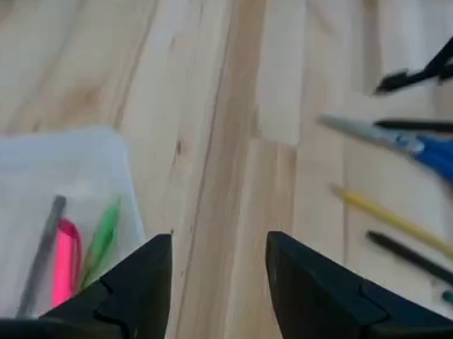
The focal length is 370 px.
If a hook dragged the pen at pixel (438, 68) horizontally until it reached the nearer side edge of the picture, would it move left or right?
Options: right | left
right
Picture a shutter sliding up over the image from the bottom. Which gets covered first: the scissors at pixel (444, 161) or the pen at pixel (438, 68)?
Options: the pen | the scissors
the scissors
